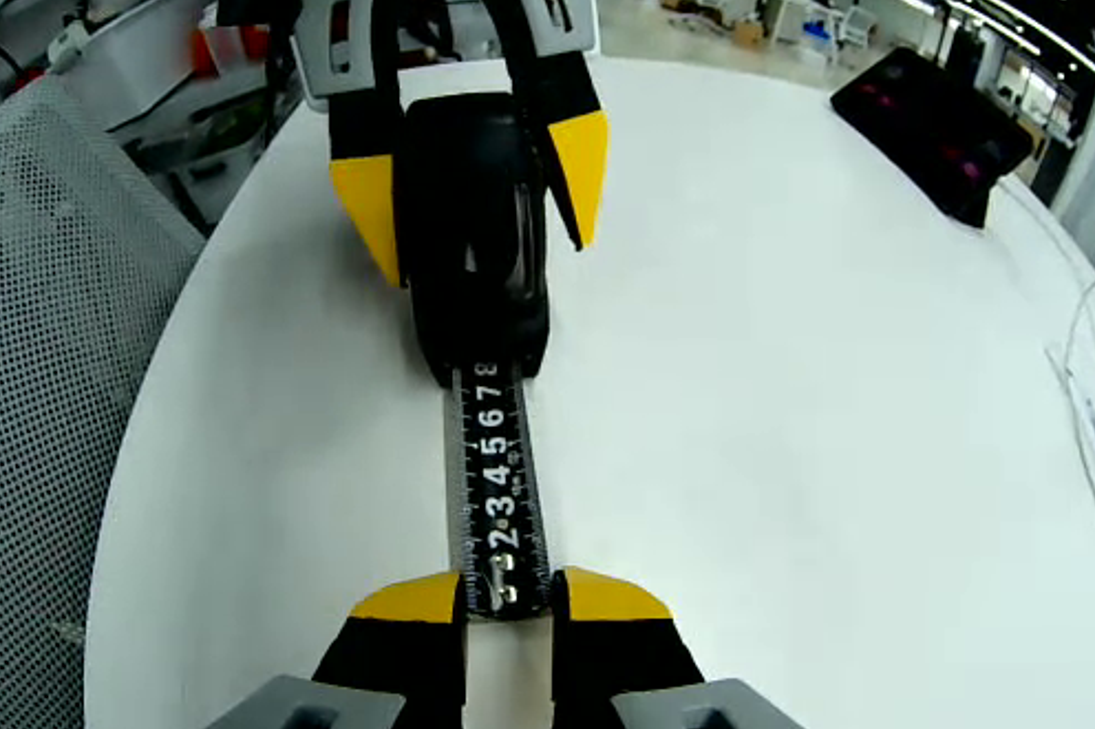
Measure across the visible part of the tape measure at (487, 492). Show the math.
Actual size ≈ 2.3 cm
Edge pixels: (456, 497), (535, 485)
Size in the image = √((535 - 456)² + (497 - 485)²) = 80 px
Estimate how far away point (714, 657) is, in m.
0.107
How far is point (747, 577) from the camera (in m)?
0.122
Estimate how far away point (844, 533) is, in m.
0.126
